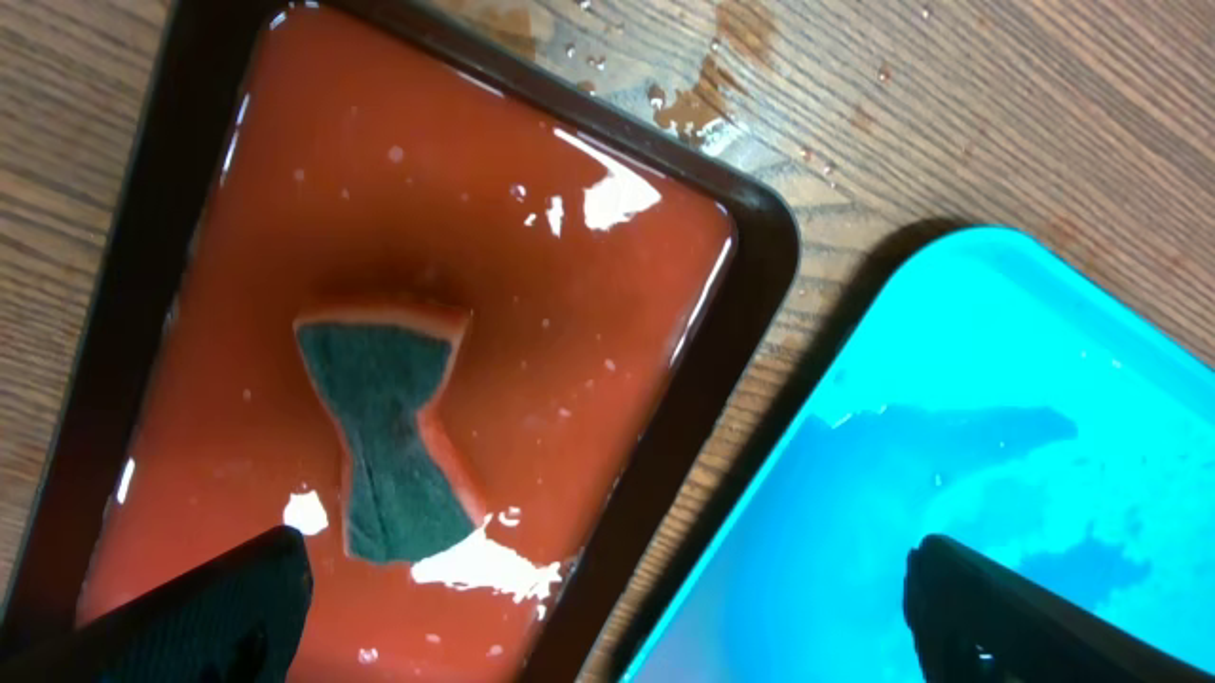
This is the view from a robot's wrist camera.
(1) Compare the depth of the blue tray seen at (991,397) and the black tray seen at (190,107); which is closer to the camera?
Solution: It looks like the black tray is nearer.
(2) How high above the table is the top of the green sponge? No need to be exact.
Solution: Its top is 0.03 metres up.
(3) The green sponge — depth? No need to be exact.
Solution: It's roughly 0.20 metres from the lens.
